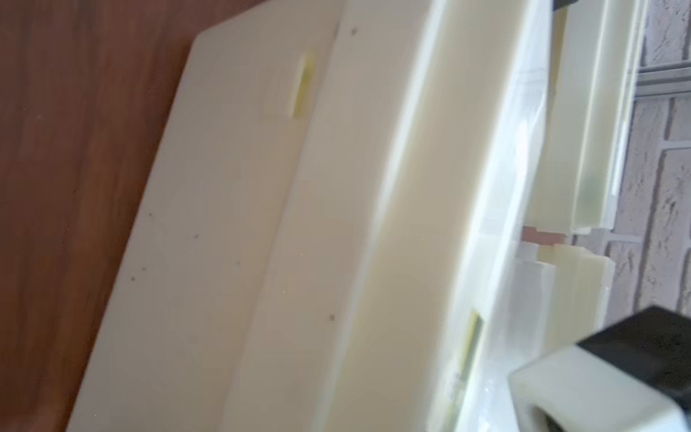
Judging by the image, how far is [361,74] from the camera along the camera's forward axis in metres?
0.082

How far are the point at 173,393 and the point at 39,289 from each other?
0.046 metres

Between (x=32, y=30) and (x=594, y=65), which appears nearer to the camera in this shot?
(x=32, y=30)

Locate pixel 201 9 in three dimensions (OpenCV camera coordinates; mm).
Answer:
(-47, -63, 125)

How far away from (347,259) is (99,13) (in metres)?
0.092

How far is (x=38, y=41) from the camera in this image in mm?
87

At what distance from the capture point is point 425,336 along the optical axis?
0.235ft

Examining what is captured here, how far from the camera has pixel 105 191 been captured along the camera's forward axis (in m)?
0.103

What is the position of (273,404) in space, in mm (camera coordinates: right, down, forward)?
(-14, 35, 74)

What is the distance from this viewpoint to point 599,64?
0.270 meters

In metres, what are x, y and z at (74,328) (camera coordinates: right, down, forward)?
(-0.077, 0.030, 0.099)

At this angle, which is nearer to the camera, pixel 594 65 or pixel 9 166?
pixel 9 166

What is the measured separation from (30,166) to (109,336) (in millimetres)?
48

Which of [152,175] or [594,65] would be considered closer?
[152,175]

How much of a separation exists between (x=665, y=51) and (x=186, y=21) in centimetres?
80.7

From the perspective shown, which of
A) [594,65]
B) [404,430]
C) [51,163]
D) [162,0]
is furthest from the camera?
[594,65]

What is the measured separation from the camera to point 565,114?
0.906ft

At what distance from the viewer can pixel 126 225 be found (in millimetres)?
109

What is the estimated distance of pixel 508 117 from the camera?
3.13 inches

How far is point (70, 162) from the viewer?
9.5cm

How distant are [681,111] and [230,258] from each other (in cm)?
86.1

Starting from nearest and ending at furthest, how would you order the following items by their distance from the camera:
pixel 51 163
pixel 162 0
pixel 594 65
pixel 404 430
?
pixel 404 430
pixel 51 163
pixel 162 0
pixel 594 65
